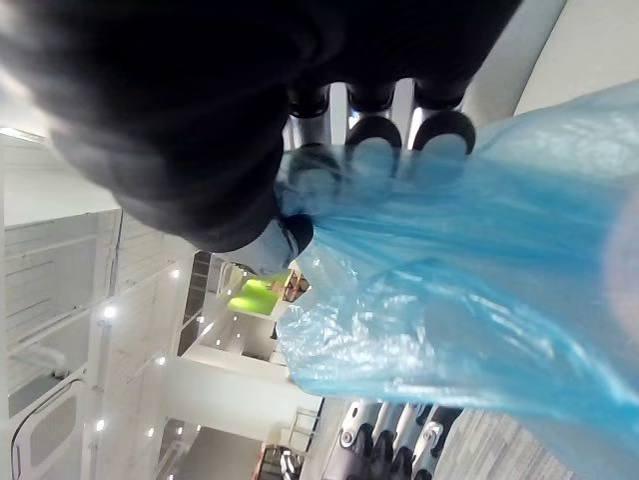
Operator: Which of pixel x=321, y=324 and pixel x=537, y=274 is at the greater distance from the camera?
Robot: Pixel x=321, y=324
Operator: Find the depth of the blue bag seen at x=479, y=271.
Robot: 10.8 cm
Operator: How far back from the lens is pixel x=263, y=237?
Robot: 8.6 cm
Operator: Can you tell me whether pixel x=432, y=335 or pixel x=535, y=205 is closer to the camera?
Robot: Pixel x=535, y=205
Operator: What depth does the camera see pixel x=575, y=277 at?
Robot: 10.1 cm
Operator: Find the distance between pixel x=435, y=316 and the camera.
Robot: 11.9 cm
